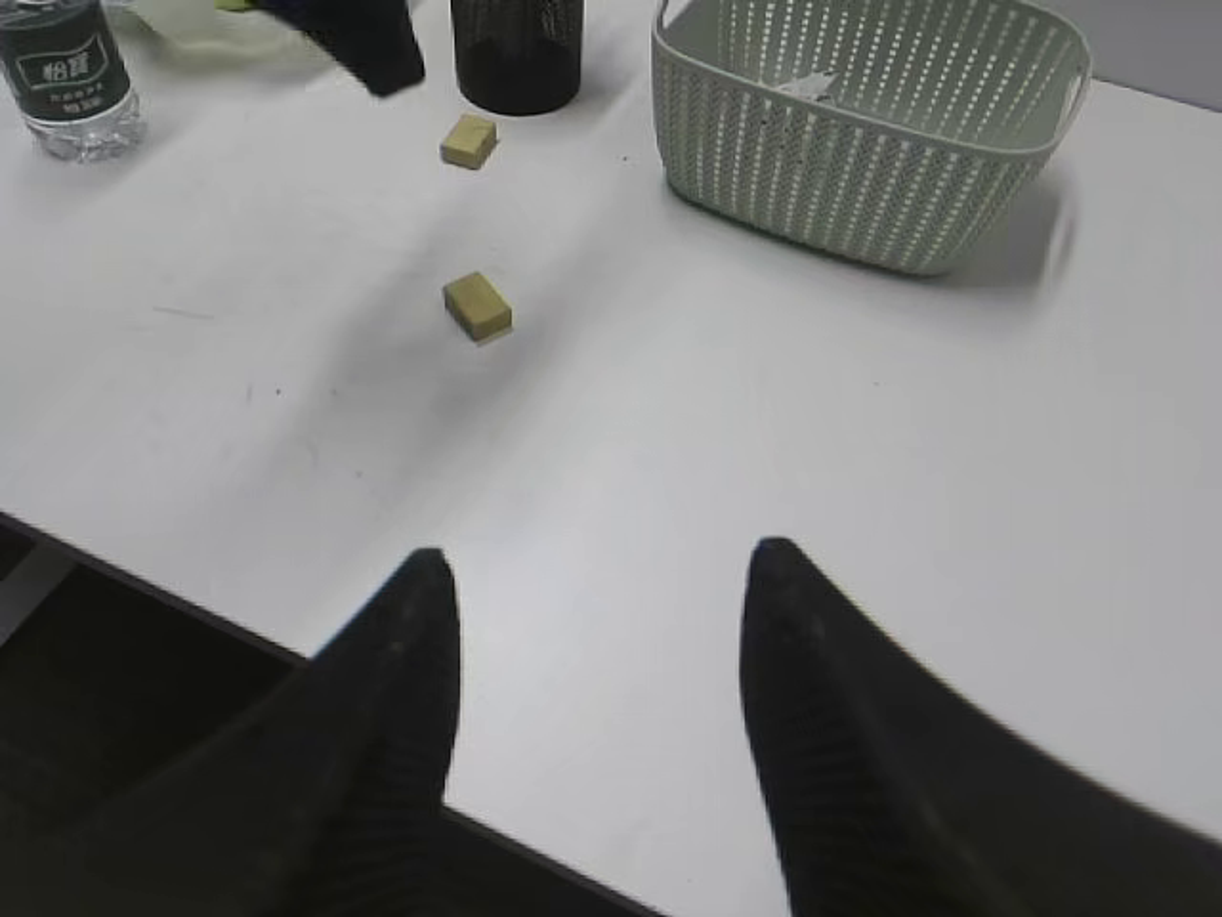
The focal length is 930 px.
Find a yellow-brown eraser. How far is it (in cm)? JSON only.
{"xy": [478, 306], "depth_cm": 44.6}
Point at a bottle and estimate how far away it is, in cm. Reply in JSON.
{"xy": [62, 65], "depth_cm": 46.8}
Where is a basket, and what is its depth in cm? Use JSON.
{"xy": [944, 104], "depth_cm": 54.2}
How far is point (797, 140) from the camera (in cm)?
44.4
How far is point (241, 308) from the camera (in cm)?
45.0
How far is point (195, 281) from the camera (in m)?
0.46
